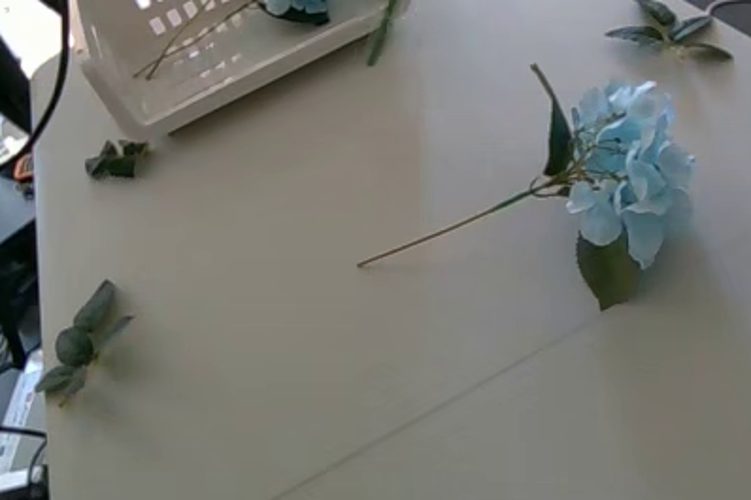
**Would a 10cm slot accommodate the hydrangea @ <627, 165> widthwise?**
Yes.

**How much length does the hydrangea @ <627, 165> have? Answer in a sentence.**
The longest side of the hydrangea @ <627, 165> is approximately 11.9cm.

**what depth is the hydrangea @ <627, 165> at
Answer in a sentence.**
The hydrangea @ <627, 165> is at a depth of 52.6cm.

